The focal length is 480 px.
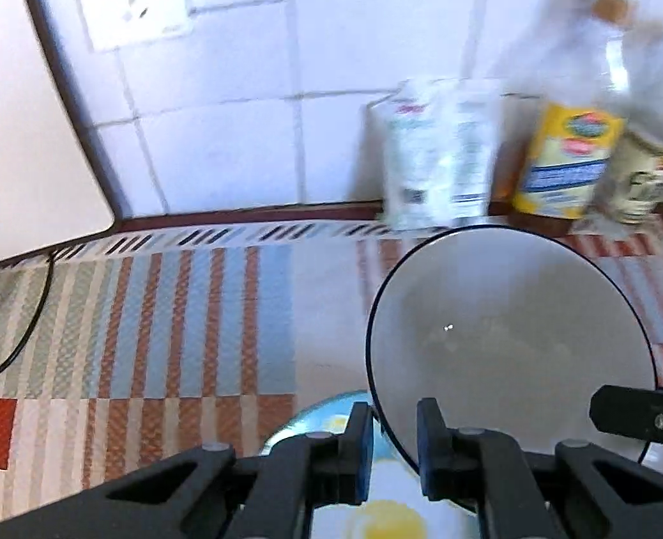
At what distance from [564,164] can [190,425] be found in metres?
0.400

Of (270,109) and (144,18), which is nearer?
(144,18)

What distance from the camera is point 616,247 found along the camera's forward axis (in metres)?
0.465

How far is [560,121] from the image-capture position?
36.3 centimetres

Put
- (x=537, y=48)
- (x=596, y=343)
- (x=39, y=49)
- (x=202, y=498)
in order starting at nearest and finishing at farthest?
(x=202, y=498)
(x=596, y=343)
(x=39, y=49)
(x=537, y=48)

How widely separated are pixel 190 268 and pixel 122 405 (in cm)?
15.0

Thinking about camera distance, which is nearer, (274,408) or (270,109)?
(274,408)

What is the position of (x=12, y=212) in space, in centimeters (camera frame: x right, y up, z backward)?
(-34.7, 6.6, -42.8)

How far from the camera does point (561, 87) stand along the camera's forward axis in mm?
354

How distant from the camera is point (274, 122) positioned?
0.429 meters

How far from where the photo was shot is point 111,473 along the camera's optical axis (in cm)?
33.8

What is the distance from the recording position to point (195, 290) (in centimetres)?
44.3

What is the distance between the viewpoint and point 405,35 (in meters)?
0.362

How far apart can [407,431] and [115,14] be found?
368 millimetres

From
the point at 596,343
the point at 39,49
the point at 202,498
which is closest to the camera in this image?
the point at 202,498

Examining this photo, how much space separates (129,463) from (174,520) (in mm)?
335

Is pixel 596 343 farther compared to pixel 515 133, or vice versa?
pixel 515 133

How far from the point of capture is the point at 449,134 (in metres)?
0.420

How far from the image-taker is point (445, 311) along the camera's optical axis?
0.604 ft

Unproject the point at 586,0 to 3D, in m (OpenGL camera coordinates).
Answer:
(0.206, 0.235, -0.314)

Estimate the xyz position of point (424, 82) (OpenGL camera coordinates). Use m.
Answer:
(0.079, 0.169, -0.398)

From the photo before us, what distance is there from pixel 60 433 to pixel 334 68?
1.306ft

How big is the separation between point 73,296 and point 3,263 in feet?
0.449
